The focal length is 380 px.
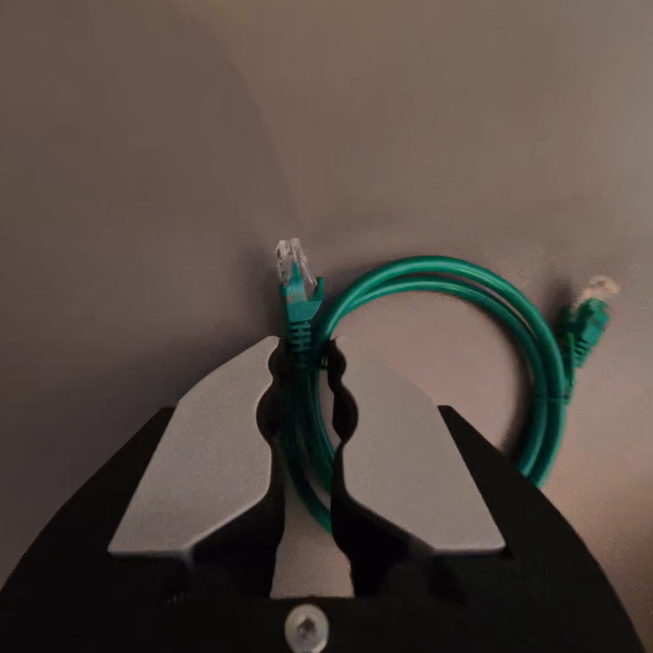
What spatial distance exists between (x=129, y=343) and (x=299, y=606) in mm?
116

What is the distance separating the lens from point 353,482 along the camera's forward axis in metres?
0.073

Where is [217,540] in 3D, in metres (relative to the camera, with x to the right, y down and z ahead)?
(-0.019, 0.037, 0.062)

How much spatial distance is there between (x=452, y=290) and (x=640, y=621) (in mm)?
177

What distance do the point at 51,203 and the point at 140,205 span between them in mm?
30

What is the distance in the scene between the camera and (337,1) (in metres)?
0.174

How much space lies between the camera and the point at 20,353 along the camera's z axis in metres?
0.128

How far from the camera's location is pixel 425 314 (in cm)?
16.6

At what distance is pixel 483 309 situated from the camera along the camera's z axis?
17.3 centimetres

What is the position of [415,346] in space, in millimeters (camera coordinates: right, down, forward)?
(38, 9, 163)

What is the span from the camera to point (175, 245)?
5.72 inches

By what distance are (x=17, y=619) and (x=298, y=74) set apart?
0.615 ft

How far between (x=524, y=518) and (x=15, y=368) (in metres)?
0.156

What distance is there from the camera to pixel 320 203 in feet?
0.529

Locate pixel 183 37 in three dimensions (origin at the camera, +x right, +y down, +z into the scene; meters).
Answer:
(-0.055, -0.110, 0.156)

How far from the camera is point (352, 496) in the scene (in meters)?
0.070

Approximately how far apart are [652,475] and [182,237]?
0.237 meters

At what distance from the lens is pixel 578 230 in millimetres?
190

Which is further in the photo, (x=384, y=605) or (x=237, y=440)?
(x=237, y=440)
